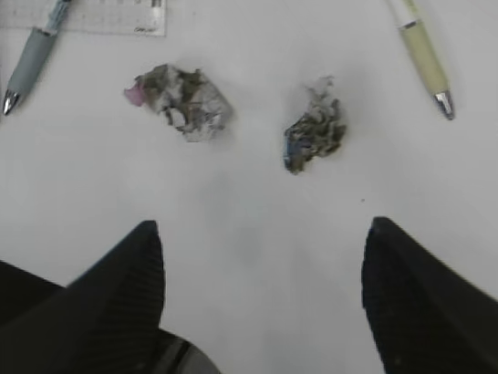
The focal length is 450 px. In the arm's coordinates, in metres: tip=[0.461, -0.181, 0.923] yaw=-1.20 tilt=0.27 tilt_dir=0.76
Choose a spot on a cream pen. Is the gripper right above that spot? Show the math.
Cream pen: pixel (404, 23)
Spot straight below the gripper: (281, 141)
Gap right in the image ≈ 0.064 m
Gap up in the image ≈ 0.063 m
Image right, in the arm's axes = (cos(yaw), sin(yaw)) = (cos(-1.20), sin(-1.20)) = (0.362, -0.932)
Image up, in the arm's axes = (-sin(yaw), cos(yaw)) = (0.932, 0.362)
Move = gap right · image right + gap up · image up = 0.064 · (0.362, -0.932) + 0.063 · (0.932, 0.362) = (0.082, -0.037) m
New position = tip + move = (0.461, -0.181) + (0.082, -0.037) = (0.543, -0.218) m
Distance to move = √(0.082² + (-0.037)²) = 0.090 m
Lined up (within 0.02 m)? 0.090 ≥ 0.02, so no
